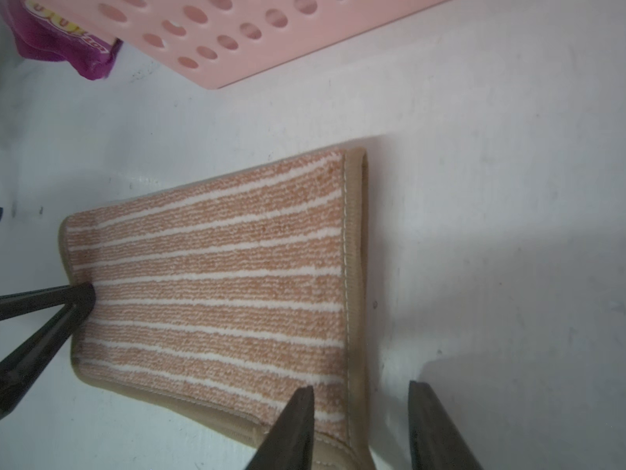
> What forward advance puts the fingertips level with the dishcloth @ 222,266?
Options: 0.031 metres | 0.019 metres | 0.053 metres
0.053 metres
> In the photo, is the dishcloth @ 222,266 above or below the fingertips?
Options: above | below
above
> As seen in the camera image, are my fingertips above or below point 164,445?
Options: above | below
above
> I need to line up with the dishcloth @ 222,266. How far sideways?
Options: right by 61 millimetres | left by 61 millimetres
left by 61 millimetres
